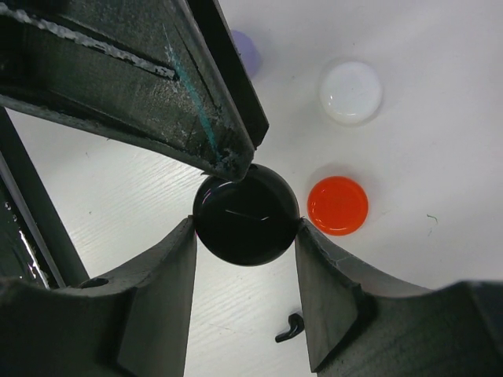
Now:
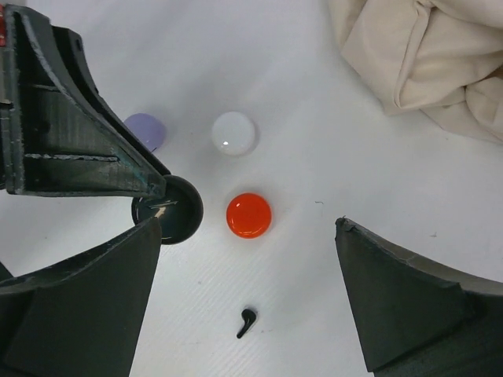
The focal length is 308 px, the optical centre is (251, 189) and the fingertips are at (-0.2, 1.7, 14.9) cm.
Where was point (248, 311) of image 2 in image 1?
[297, 316]
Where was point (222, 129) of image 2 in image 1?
[338, 84]
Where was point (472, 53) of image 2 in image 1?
out of view
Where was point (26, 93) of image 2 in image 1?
out of view
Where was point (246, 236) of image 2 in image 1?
[326, 231]
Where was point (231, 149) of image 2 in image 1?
[342, 114]
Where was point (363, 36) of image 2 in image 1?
out of view
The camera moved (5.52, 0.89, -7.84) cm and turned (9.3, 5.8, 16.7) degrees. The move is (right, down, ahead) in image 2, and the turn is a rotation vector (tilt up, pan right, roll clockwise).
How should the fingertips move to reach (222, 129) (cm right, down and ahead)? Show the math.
Same point in image 1: (338, 84)
Lens distortion: small
With the camera's turn undone = (338, 84) rotated by (-9.3, -5.8, -16.7) degrees = (278, 123)
Disparity in x = 278 - 222 = 56 px
Pixels from centre = 278 - 251 = 27 px
Depth = (focal length · move right - pixels from centre · move ahead) / disparity = (308 · 5.52 - 27 · (-7.84)) / 56 = (1700.16 - (-211.68)) / 56 = 1911.84 / 56 = 34.1 cm
Right of the camera = (x - centre x) · depth / focal length = (222 - 251) · 34.1 / 308 = -3.2 cm
Down from the camera = (y - centre y) · depth / focal length = (129 - 189) · 34.1 / 308 = -6.6 cm
From the fingertips = (right, down, depth) - fingertips = (-3.2, -6.6, 34.1) - (-0.2, 1.7, 14.9) = (-3.0, -8.3, 19.2) cm
Would closing now pinch that exact spot? no
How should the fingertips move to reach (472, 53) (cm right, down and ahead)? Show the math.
Same point in image 1: out of view, so can't triangulate
Depth ≈ 26.4 cm
Right of the camera ≈ 19.2 cm
Down from the camera ≈ -11.8 cm
From the fingertips = (right, down, depth) - fingertips = (19.2, -11.8, 26.4) - (-0.2, 1.7, 14.9) = (19.4, -13.5, 11.5) cm
Would closing now pinch that exact spot? no
